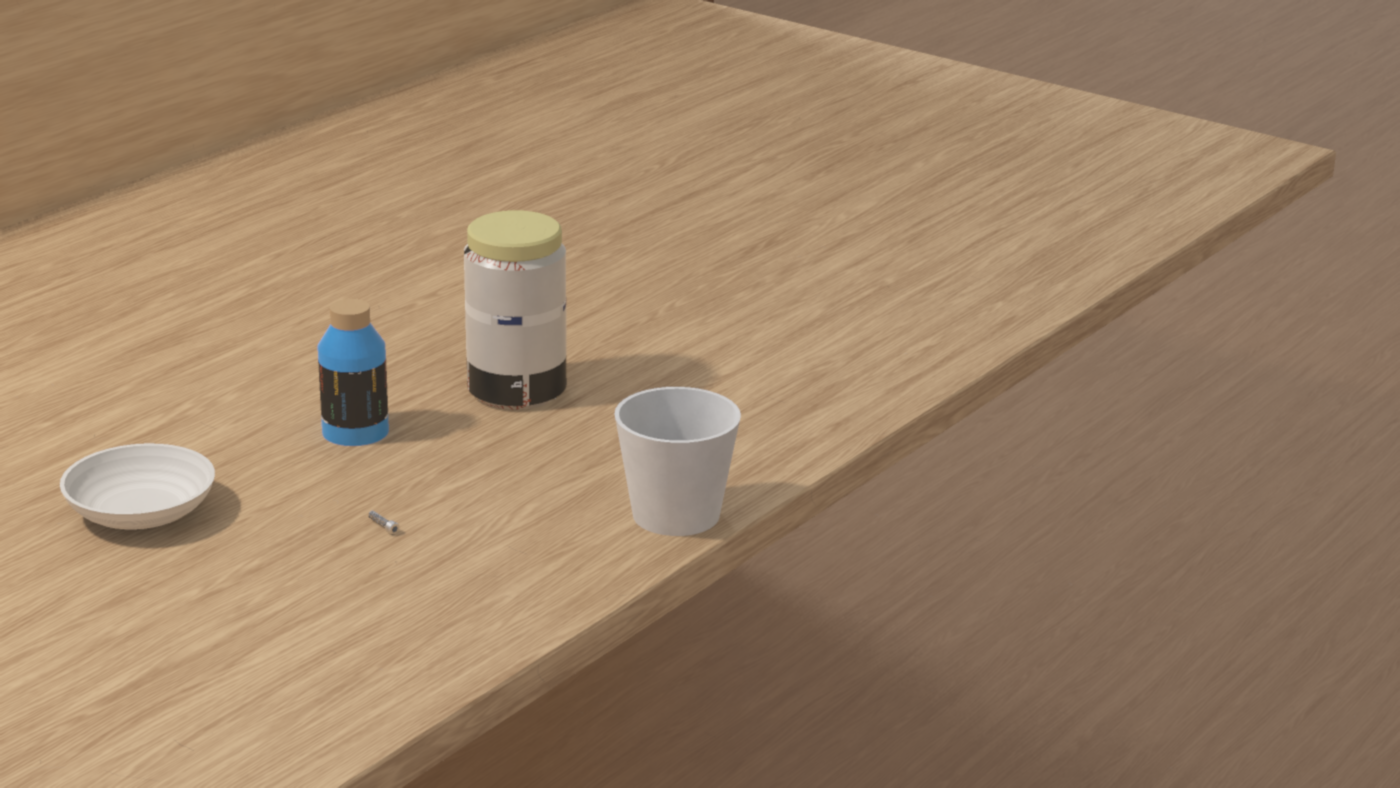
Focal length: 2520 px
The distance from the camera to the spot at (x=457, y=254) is 2.28 metres.
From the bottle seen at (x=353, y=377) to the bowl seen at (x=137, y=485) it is 0.18 metres.
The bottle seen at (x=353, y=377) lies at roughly 1.91 metres from the camera.
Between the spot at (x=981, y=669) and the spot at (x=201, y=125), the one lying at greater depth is the spot at (x=981, y=669).
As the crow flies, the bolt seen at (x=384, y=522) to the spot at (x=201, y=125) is 0.81 metres.
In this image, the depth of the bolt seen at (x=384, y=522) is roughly 1.81 metres.
